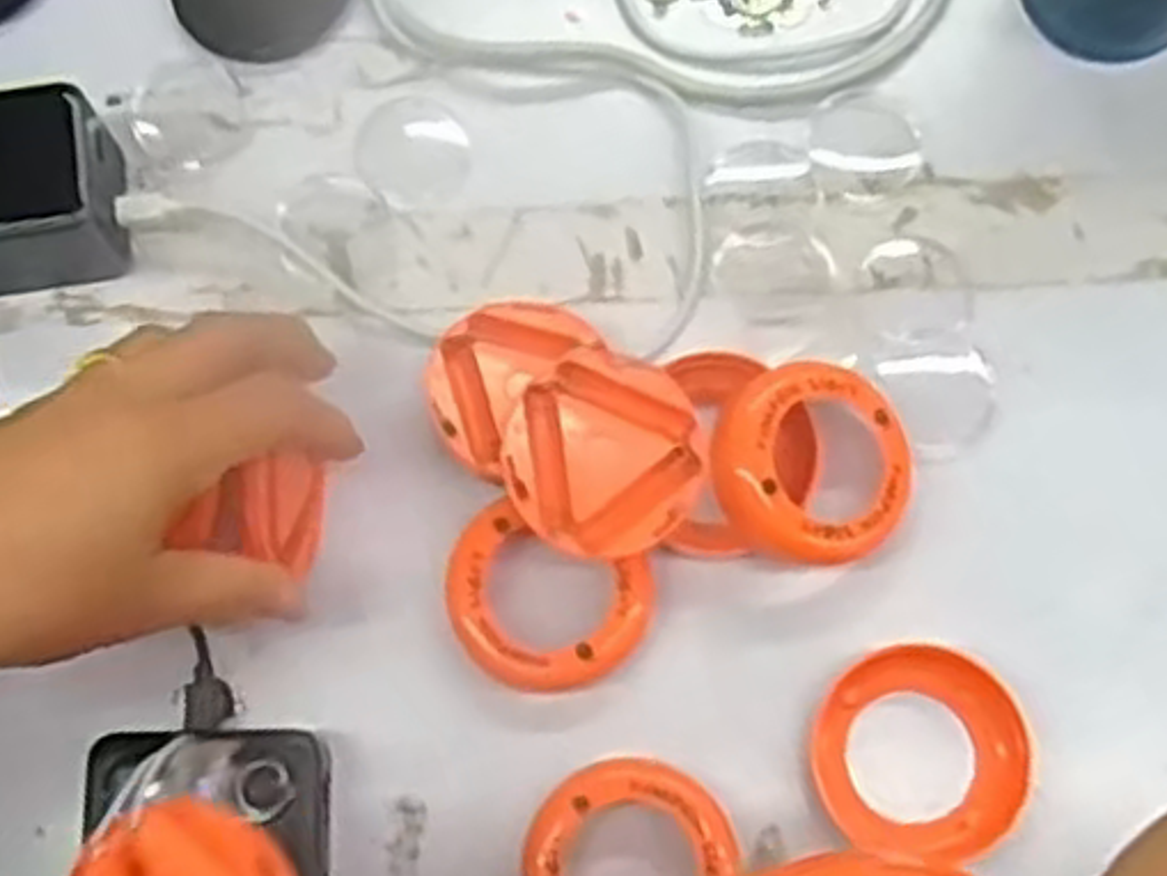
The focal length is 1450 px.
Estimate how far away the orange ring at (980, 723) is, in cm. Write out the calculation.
Edges: (806, 755), (1033, 755)
Physical size ≈ 7.1 cm
Size in the image = 1033 - 806 = 227 px
Depth = focal length · physical size / size in the image = 1450 · 7.1 / 227 = 45.4 cm
